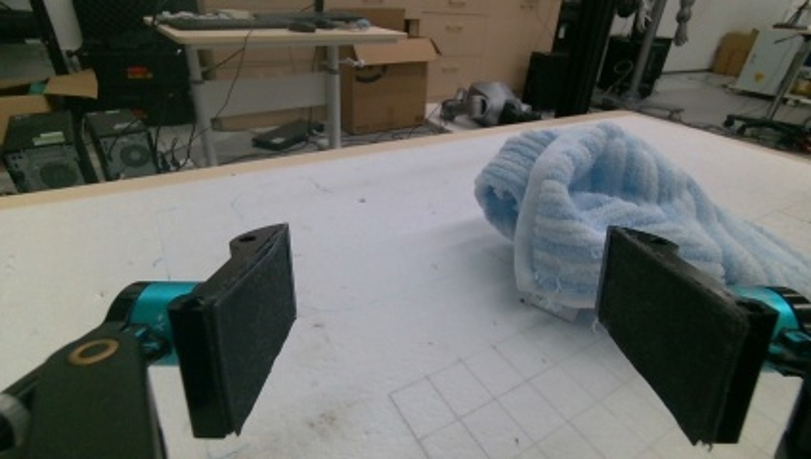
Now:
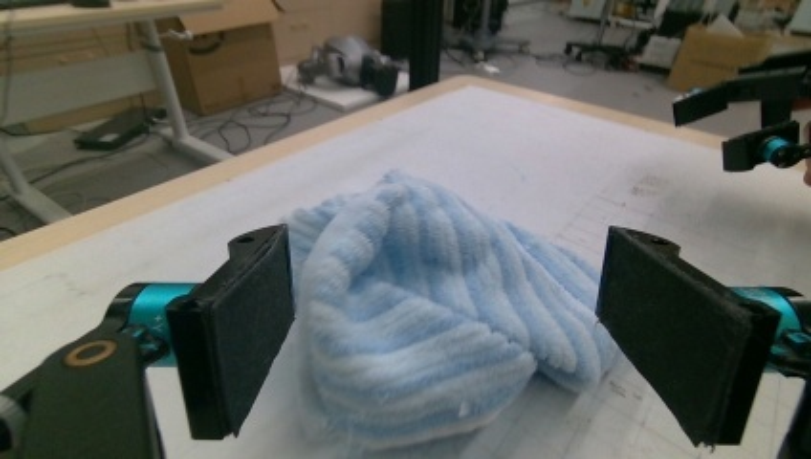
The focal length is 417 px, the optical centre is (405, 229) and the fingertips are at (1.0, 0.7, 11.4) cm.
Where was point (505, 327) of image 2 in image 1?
[698, 243]
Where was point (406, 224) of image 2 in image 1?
[617, 152]
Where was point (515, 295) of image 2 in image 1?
[707, 225]
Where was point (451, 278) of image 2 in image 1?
[647, 204]
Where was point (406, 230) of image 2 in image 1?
[616, 157]
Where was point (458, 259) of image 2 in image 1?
[656, 191]
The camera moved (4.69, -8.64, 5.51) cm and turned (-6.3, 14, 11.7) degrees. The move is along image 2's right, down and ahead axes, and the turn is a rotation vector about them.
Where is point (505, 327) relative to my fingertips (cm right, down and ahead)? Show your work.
In image 1: (698, 243)
Lens distortion: small
Corrected for the turn = (698, 243) rotated by (6.3, -14, -11.7) degrees = (561, 155)
Disparity in y = 155 − 327 = -172 px
Pixels from centre = 155 − 229 = -74 px
Depth = (focal length × move down − pixels from centre × move ahead) ÷ disparity = (417 × (-8.64) − (-74) × 5.51) ÷ (-172) = (-3602.88 − (-407.74)) ÷ (-172) = -3195.14 ÷ (-172) = 18.6 cm
Right of the camera = (x − centre x) × depth ÷ focal length = (505 − 405) × 18.6 ÷ 417 = 4.5 cm
Down from the camera = (y − centre y) × depth ÷ focal length = (327 − 229) × 18.6 ÷ 417 = 4.4 cm
Offset = (right, down, depth) − fingertips = (4.5, 4.4, 18.6) − (1.0, 0.7, 11.4) = (3.5, 3.7, 7.2) cm
Would the fingertips close on that exact spot? no
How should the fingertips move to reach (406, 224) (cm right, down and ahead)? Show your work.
In image 1: (617, 152)
Lens distortion: small
Corrected for the turn = (617, 152) rotated by (6.3, -14, -11.7) degrees = (483, 82)
Disparity in y = 82 − 224 = -142 px
Pixels from centre = 82 − 229 = -147 px
Depth = (focal length × move down − pixels from centre × move ahead) ÷ disparity = (417 × (-8.64) − (-147) × 5.51) ÷ (-142) = (-3602.88 − (-809.97)) ÷ (-142) = -2792.91 ÷ (-142) = 19.7 cm
Right of the camera = (x − centre x) × depth ÷ focal length = (406 − 405) × 19.7 ÷ 417 = 0.0 cm
Down from the camera = (y − centre y) × depth ÷ focal length = (224 − 229) × 19.7 ÷ 417 = -0.2 cm
Offset = (right, down, depth) − fingertips = (0.0, -0.2, 19.7) − (1.0, 0.7, 11.4) = (-1.0, -0.9, 8.3) cm
Would the fingertips close on that exact spot? no
